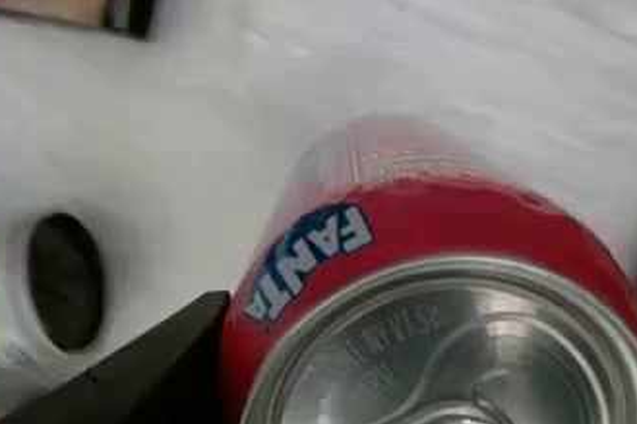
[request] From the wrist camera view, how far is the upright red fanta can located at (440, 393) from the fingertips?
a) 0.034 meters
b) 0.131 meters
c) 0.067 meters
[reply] a
